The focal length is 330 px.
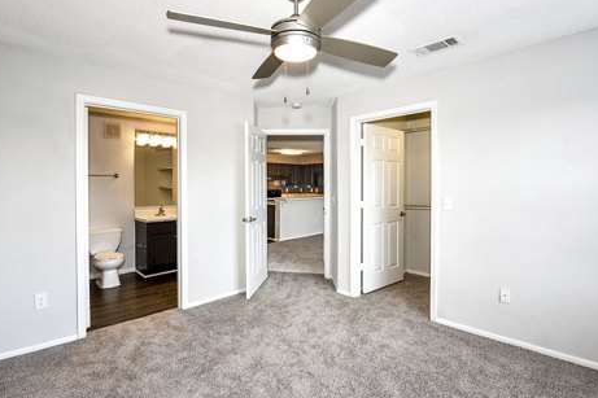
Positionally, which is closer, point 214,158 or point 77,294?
point 77,294

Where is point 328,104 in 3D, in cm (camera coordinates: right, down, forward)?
(37, -121, 424)

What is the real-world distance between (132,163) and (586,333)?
5.18m

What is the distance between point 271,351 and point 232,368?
35 centimetres

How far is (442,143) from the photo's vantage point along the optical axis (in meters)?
3.07

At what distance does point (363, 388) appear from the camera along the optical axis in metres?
2.14

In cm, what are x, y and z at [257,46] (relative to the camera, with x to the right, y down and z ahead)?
(-32, -116, 249)

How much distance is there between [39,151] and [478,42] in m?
3.43

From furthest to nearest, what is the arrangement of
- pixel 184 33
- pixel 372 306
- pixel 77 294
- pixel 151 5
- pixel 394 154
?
1. pixel 394 154
2. pixel 372 306
3. pixel 77 294
4. pixel 184 33
5. pixel 151 5

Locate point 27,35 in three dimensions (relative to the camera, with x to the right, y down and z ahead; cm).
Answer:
(-191, -115, 225)

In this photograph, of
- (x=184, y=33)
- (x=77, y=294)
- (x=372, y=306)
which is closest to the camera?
(x=184, y=33)

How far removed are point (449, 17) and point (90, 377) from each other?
10.8 ft

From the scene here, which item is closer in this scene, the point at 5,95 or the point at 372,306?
the point at 5,95

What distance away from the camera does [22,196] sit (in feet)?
8.09

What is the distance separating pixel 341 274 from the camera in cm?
397

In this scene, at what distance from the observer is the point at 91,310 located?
3.35 meters

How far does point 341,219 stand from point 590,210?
2.17 m

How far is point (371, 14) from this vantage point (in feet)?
6.71

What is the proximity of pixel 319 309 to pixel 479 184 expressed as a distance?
189 centimetres

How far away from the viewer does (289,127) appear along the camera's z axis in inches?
173

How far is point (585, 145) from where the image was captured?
7.82ft

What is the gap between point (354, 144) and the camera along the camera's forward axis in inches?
149
